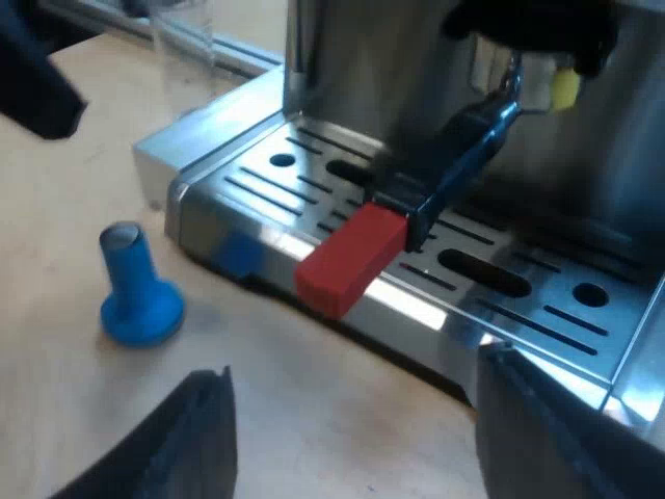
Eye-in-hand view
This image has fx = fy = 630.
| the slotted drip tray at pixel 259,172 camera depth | 434 mm |
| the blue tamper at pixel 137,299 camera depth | 383 mm |
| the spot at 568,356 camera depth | 317 mm |
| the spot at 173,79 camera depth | 544 mm |
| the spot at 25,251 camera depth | 459 mm |
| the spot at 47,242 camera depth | 466 mm |
